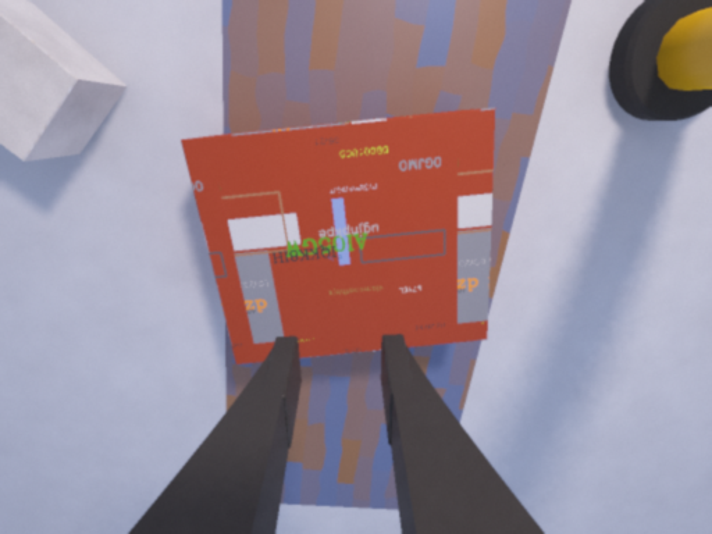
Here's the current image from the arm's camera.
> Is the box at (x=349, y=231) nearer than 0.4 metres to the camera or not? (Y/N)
Y
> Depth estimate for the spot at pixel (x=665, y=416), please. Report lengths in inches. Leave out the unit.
16.1
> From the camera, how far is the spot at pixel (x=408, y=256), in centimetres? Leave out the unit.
26.2
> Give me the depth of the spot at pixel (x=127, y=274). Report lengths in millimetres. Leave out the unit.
332
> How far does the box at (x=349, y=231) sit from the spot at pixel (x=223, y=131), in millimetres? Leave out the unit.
132
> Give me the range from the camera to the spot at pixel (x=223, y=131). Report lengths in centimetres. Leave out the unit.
29.3
